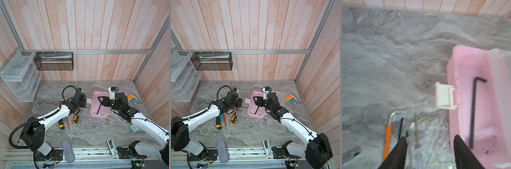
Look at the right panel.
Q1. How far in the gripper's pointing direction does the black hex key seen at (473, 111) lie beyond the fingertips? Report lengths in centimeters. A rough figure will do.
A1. Approximately 15 cm.

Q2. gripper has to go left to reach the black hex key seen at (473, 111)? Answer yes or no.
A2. no

